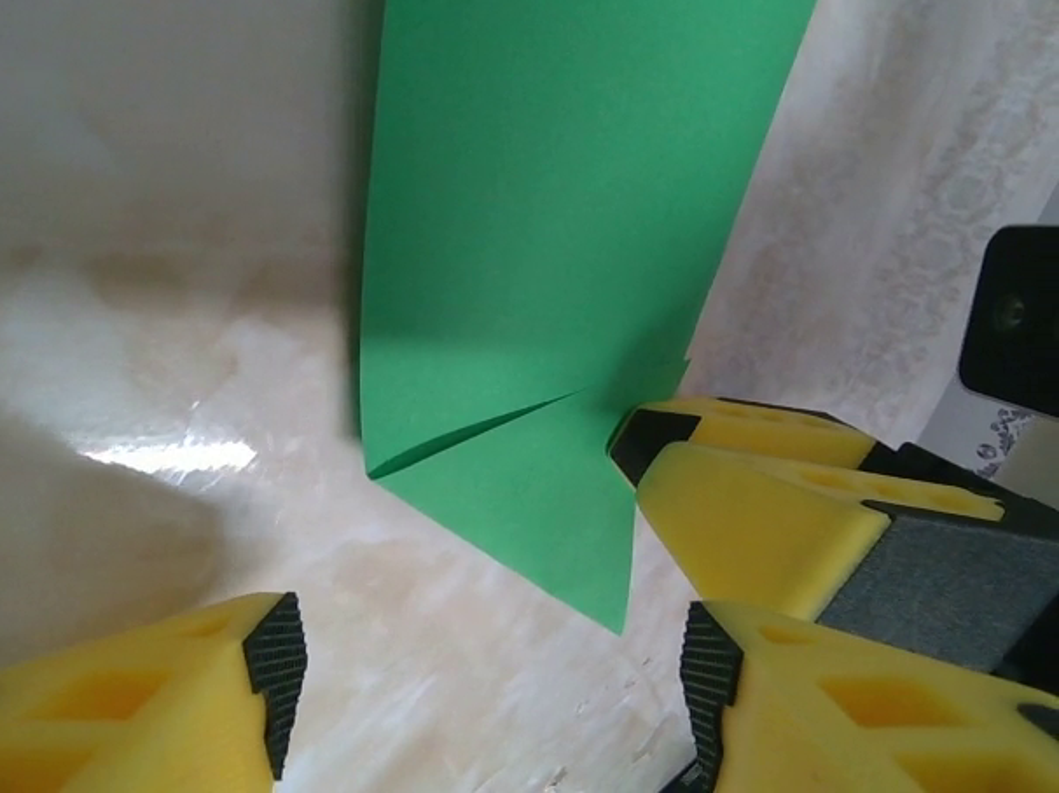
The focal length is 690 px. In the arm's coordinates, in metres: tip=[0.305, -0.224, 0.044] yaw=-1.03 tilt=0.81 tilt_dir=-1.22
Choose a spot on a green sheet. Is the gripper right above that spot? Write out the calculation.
Green sheet: at (575, 107)
Spot straight below the gripper: (358, 517)
Gap right in the image ≈ 0.047 m
Gap up in the image ≈ 0.057 m
Image right, in the arm's axes = (cos(yaw), sin(yaw)) = (cos(-1.03), sin(-1.03)) = (0.515, -0.857)
Image up, in the arm's axes = (-sin(yaw), cos(yaw)) = (0.857, 0.515)
Move = gap right × image right + gap up × image up = 0.047 × (0.515, -0.857) + 0.057 × (0.857, 0.515) = (0.073, -0.011) m
Target = tip + move = (0.305, -0.224) + (0.073, -0.011) = (0.378, -0.235) m
Distance to move = √(0.073² + (-0.011)²) = 0.074 m
Lined up (within 0.02 m)? 0.074 ≥ 0.02, so no
